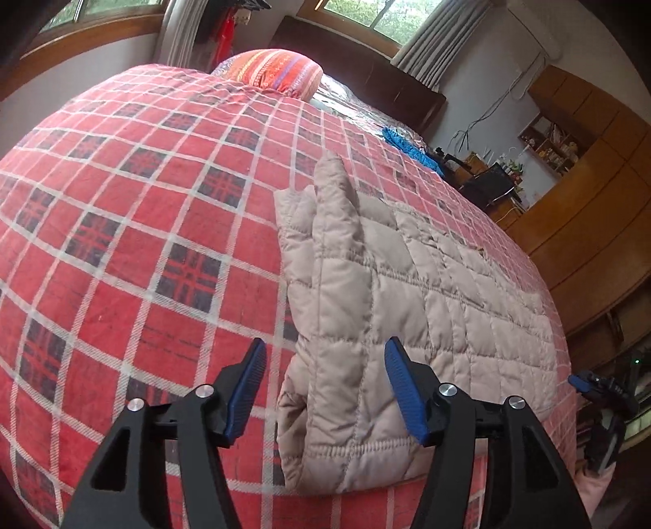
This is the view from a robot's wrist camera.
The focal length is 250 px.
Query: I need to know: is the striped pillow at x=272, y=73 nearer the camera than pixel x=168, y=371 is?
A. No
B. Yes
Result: A.
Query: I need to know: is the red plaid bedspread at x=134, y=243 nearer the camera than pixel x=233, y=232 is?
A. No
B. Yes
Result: B.
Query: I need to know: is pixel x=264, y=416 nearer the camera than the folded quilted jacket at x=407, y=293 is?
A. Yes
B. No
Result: A.
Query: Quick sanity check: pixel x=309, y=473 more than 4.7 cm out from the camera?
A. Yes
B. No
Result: A.
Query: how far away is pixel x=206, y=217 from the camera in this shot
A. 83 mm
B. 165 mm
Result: B.
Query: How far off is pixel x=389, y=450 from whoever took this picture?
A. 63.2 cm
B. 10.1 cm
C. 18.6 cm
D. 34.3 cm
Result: B.
